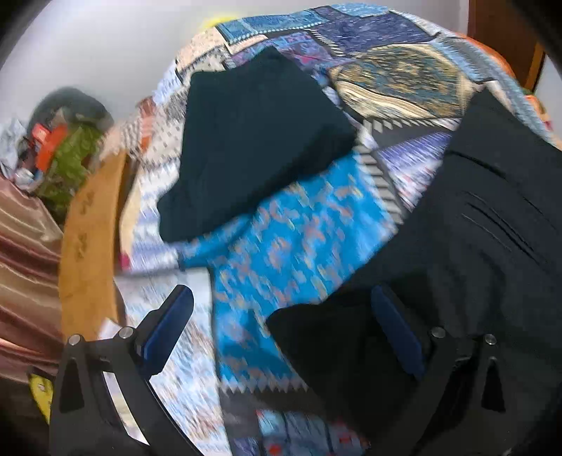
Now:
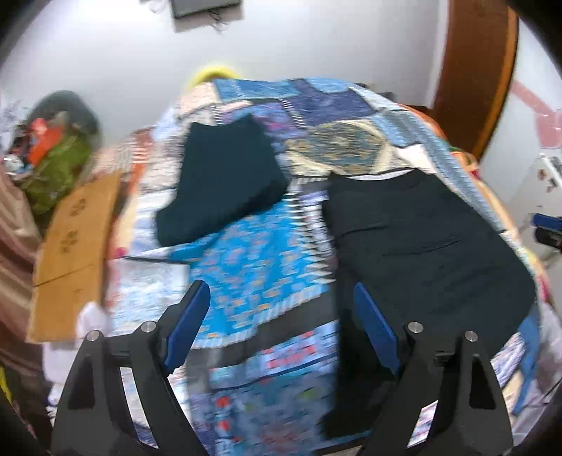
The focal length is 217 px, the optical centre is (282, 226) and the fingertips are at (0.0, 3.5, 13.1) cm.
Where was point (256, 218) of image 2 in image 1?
[307, 188]
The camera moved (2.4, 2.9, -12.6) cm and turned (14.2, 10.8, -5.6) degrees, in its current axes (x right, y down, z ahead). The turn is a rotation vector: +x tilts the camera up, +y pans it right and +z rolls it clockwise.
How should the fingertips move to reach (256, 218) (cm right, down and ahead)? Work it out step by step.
Same point in image 1: (307, 188)
Lens distortion: small
Without the rotation = (307, 188) rotated by (-14.2, -10.8, 5.6) degrees = (267, 243)
Shift in y = 243 − 218 = 25 px
Pixels from centre = 243 − 226 = 17 px
Depth = (focal length × move down − pixels from centre × move ahead) ÷ shift = (217 × 2.9 − 17 × (-12.6)) ÷ 25 = (629.3 − (-214.2)) ÷ 25 = 843.5 ÷ 25 = 33.7 cm
Right of the camera = (x − centre x) × depth ÷ focal length = (256 − 282) × 33.7 ÷ 217 = -4.0 cm
Down from the camera = (y − centre y) × depth ÷ focal length = (218 − 226) × 33.7 ÷ 217 = -1.2 cm
Offset = (right, down, depth) − fingertips = (-4.0, -1.2, 33.7) − (0.0, 3.5, 13.1) = (-4.0, -4.7, 20.6) cm
Between the fingers? no
